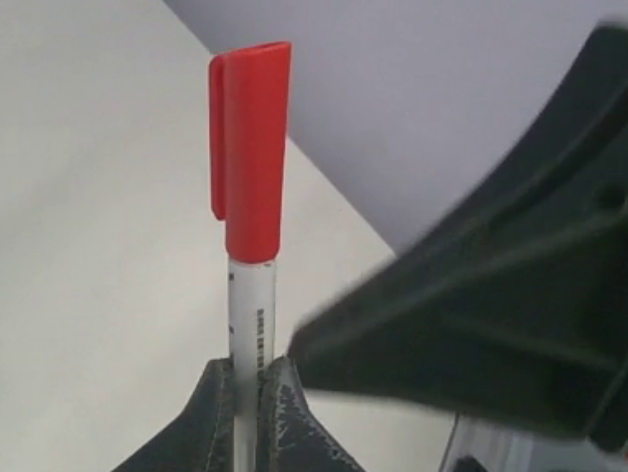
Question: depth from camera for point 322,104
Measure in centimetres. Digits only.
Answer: 66.7

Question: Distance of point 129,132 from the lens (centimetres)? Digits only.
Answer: 50.3

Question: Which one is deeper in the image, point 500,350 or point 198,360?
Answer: point 198,360

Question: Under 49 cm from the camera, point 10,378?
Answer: yes

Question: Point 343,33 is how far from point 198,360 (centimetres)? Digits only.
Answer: 35.3

